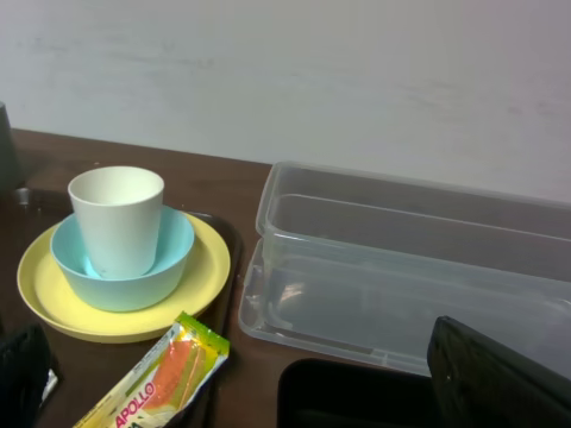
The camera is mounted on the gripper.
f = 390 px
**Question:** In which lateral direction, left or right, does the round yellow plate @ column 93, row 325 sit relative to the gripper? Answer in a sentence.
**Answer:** To grasp the round yellow plate @ column 93, row 325, the jaws have to slide left.

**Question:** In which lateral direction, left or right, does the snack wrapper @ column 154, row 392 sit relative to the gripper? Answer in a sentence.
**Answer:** To grasp the snack wrapper @ column 154, row 392, the jaws have to slide left.

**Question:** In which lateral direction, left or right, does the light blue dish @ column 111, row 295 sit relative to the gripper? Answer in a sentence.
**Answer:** To grasp the light blue dish @ column 111, row 295, the jaws have to slide left.

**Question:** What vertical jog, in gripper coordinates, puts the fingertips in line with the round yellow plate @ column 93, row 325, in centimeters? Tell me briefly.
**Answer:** Shift 13.4 centimeters down.

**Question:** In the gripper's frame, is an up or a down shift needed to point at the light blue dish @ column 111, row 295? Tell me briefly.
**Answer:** Move the gripper down.

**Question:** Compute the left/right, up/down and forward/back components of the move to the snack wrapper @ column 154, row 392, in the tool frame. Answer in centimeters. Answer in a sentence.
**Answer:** It's 5.0 centimeters left, 13.5 centimeters down and 10.3 centimeters forward in the gripper's frame.

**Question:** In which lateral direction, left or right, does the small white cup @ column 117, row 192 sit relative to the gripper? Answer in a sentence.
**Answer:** To grasp the small white cup @ column 117, row 192, the jaws have to slide left.

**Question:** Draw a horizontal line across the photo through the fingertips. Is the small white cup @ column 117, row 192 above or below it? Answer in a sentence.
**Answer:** The small white cup @ column 117, row 192 appears above the fingertips in the photo.

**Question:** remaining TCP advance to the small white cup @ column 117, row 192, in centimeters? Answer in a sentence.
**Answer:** Only counting the approach direction, the small white cup @ column 117, row 192 is forward of the fingertip plane by 24.9 centimeters.

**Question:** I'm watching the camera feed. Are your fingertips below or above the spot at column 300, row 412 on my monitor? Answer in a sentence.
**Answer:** In the 2D image, the fingertips are above the spot at column 300, row 412.

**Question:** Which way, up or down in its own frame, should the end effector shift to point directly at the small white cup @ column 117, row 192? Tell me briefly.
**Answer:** Move the gripper down.

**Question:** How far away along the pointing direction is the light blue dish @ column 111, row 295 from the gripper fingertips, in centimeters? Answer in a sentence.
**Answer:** Moving straight along its axis, the tool tip reaches the level of the light blue dish @ column 111, row 295 after 17.2 centimeters.

